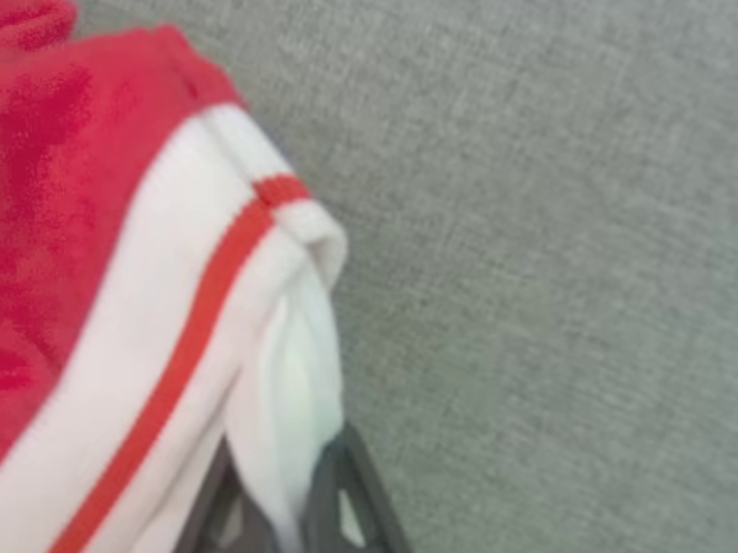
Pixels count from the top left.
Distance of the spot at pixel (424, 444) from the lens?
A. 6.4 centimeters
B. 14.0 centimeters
B. 14.0 centimeters
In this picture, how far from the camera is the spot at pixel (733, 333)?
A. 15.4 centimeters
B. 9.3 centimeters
A. 15.4 centimeters
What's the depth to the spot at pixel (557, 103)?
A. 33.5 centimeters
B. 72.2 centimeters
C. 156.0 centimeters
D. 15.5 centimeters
D. 15.5 centimeters
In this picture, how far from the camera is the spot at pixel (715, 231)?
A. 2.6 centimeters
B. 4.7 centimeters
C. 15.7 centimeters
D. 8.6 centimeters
C. 15.7 centimeters
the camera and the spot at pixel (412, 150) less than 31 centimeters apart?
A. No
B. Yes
B. Yes
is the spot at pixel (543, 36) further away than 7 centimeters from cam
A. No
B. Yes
B. Yes
